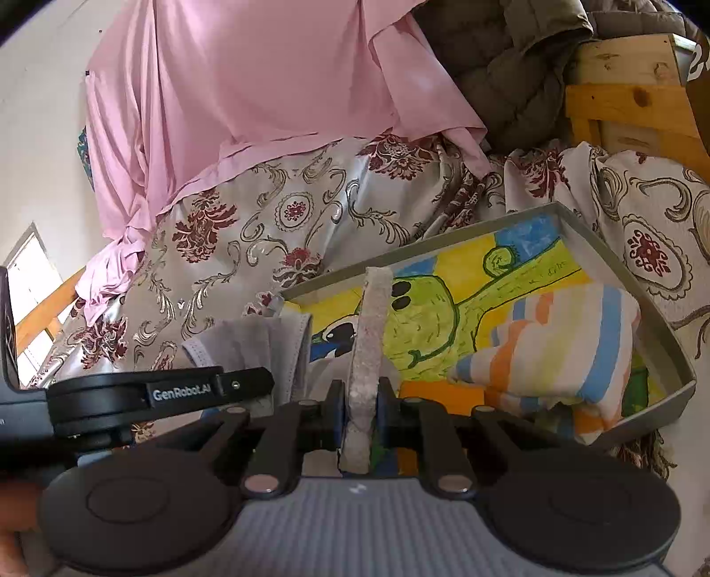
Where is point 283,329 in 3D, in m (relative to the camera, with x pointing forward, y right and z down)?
(0.224, -0.052, 0.015)

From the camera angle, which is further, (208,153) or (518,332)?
(208,153)

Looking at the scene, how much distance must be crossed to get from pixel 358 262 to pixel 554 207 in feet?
0.747

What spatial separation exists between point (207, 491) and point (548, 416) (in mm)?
133

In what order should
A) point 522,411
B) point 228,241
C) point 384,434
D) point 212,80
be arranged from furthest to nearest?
point 212,80
point 228,241
point 522,411
point 384,434

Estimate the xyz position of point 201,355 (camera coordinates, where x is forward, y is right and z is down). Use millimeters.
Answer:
(185, -97, 29)

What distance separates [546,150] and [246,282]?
1.607 ft

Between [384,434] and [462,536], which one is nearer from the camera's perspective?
[462,536]

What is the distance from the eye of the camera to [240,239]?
0.478 m

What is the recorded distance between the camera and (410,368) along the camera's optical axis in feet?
0.847

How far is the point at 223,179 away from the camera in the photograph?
57.4 centimetres

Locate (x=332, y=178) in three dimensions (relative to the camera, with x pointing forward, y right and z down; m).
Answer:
(0.463, -0.040, -0.194)

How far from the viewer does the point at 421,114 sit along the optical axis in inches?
19.17

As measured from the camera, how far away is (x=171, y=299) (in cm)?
45.1

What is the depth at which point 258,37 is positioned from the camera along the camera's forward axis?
62.8cm

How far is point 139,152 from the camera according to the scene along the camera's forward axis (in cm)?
75.5

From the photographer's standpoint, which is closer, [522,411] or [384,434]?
[384,434]

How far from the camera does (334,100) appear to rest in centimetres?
71.1

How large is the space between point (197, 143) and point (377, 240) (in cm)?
67.8

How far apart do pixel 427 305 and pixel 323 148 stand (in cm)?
39.6

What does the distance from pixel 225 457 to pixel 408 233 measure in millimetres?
388

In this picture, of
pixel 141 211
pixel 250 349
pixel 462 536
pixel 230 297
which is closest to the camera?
pixel 462 536

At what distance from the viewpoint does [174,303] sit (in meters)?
0.446
